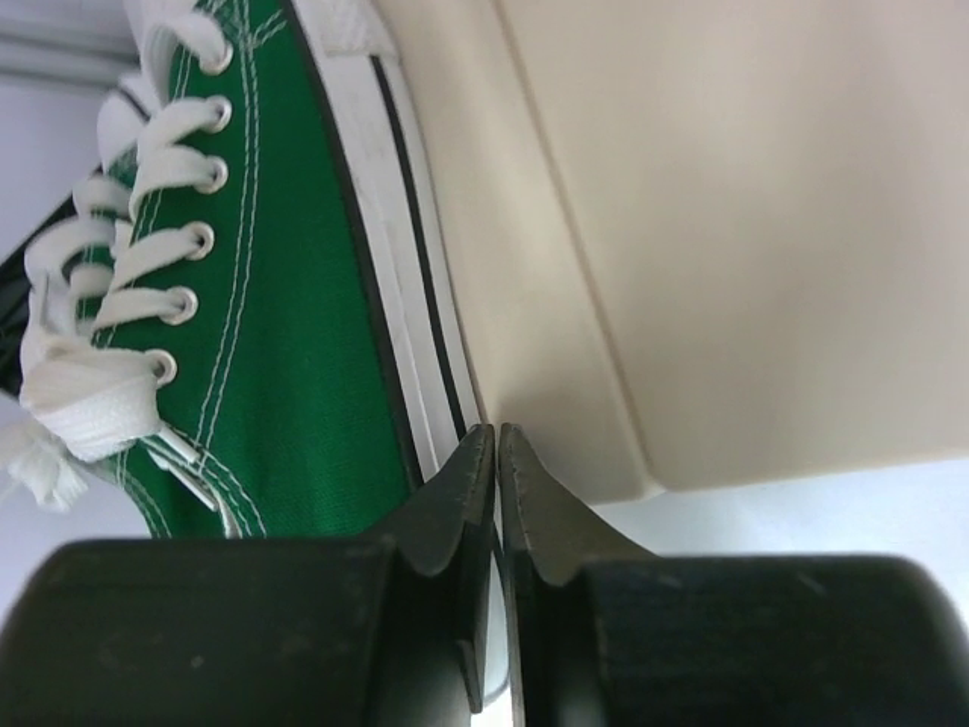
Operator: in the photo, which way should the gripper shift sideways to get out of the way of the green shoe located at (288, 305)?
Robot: right
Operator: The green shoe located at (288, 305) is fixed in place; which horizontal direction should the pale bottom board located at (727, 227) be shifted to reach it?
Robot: left
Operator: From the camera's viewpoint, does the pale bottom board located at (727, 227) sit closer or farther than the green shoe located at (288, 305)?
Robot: closer
